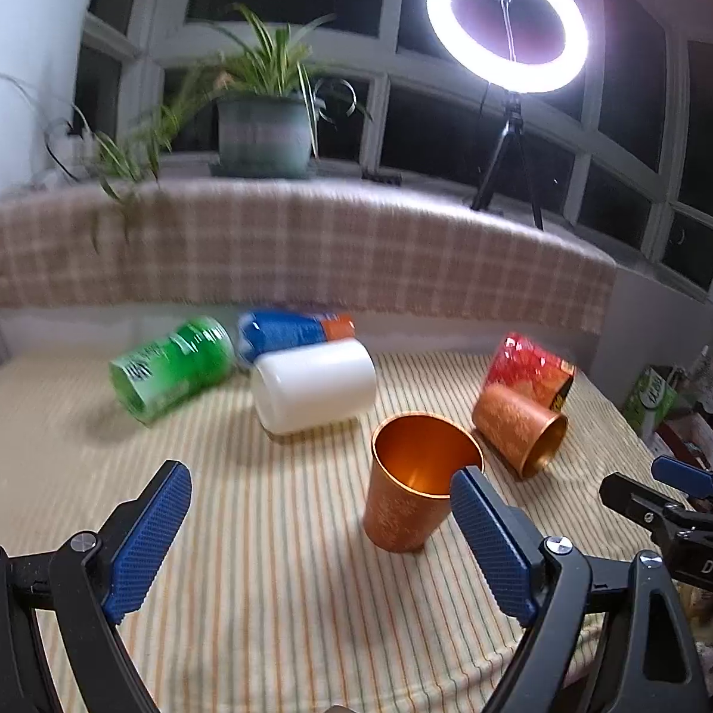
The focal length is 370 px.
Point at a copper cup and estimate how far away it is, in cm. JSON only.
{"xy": [419, 450], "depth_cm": 25.3}
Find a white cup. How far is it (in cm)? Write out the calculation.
Position in the image: (310, 386)
Opposite edges: (254, 399), (374, 371)
Apparent span = sqrt((374 - 254)^2 + (399 - 371)^2) = 123 px
Physical span ≈ 10.9 cm
Depth = focal length * physical span / apparent span = 370 * 10.9 / 123 = 32.8 cm
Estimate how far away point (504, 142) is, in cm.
40.7
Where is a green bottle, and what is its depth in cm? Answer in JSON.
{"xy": [161, 372], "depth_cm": 31.0}
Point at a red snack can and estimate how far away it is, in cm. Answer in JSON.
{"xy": [522, 365], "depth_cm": 35.5}
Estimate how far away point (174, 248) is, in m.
0.36
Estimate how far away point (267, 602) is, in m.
0.20
